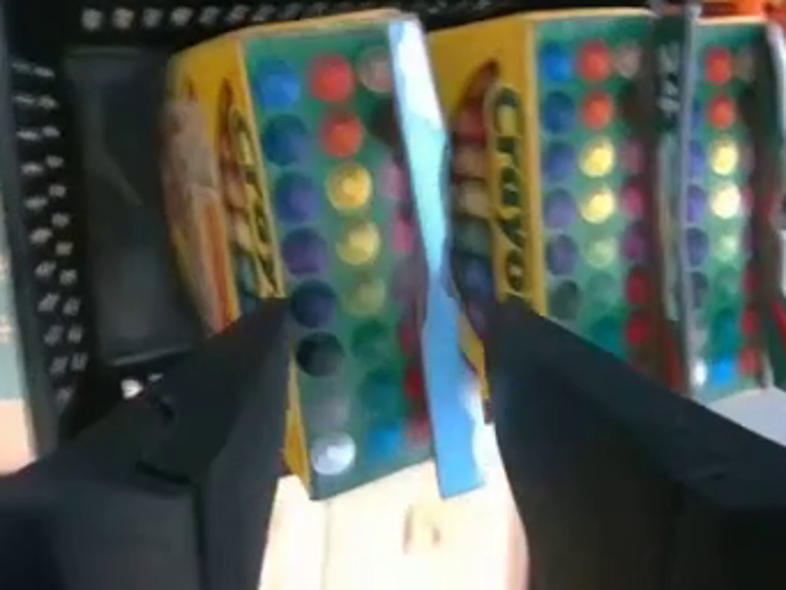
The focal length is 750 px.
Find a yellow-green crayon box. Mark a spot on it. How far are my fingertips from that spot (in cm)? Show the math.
Where the fingertips would meet: pixel (403, 328), depth ≈ 10.9 cm
Yellow-green crayon box: pixel (286, 174), depth ≈ 11.0 cm
Forward = object depth − fingertip depth = 11.0 − 10.9 = 0.1 cm
Right of the fingertips ≈ -1.7 cm
Down from the fingertips ≈ -2.2 cm
Total distance = √(forward² + right² + down²) = √(0.1² + (-1.7)² + (-2.2)²) = 2.8 cm
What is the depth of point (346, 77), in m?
0.111
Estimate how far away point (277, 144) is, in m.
0.110
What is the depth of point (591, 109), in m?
0.123
